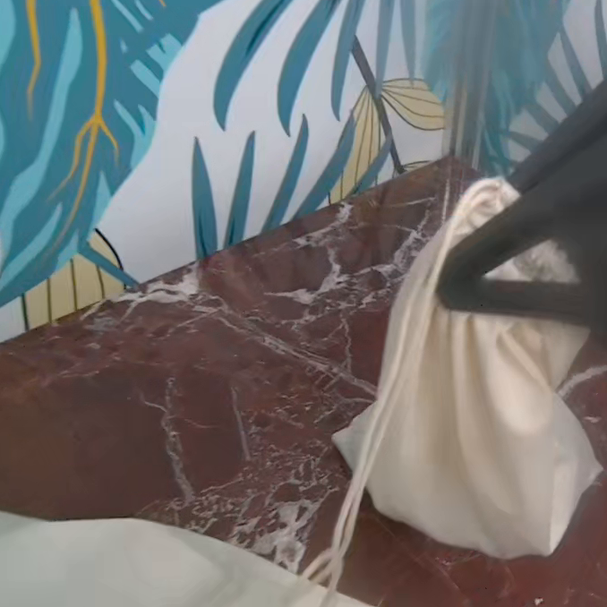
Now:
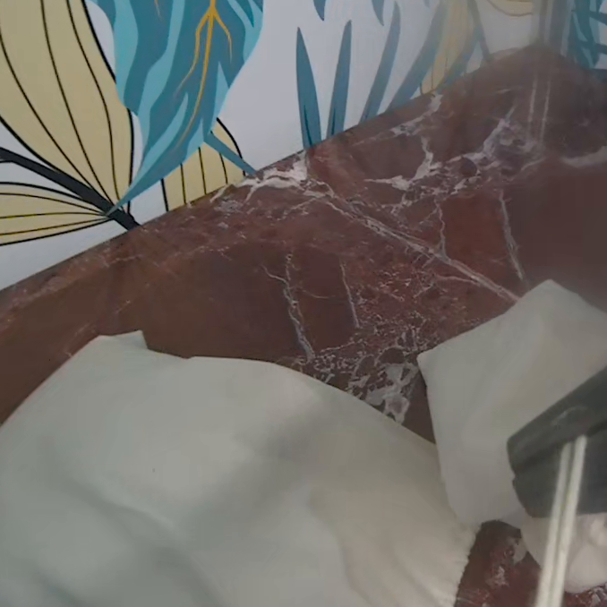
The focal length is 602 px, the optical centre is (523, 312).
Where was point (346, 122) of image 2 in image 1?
[246, 232]
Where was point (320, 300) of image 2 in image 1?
[205, 430]
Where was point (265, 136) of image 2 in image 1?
[152, 247]
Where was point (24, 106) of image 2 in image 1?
out of view
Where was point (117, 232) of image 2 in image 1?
out of view
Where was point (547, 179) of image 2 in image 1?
hidden
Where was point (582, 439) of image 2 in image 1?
moved
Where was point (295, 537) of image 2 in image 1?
out of view
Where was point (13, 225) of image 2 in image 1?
out of view
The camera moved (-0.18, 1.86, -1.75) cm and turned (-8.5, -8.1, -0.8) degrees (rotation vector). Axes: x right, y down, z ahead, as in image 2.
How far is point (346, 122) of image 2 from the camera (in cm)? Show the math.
Same point in image 1: (246, 232)
Lens distortion: small, but non-square pixels can throw off triangulation
Depth ≈ 63.3 cm
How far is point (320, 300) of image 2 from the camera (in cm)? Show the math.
Same point in image 1: (205, 430)
Lens distortion: small, but non-square pixels can throw off triangulation
Depth ≈ 47.2 cm
